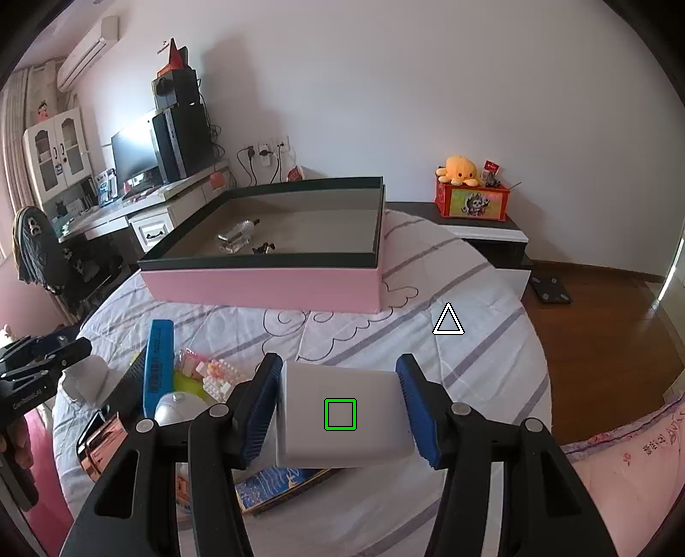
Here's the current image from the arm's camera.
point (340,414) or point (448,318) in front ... Point (340,414).
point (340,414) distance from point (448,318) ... 155 millimeters.
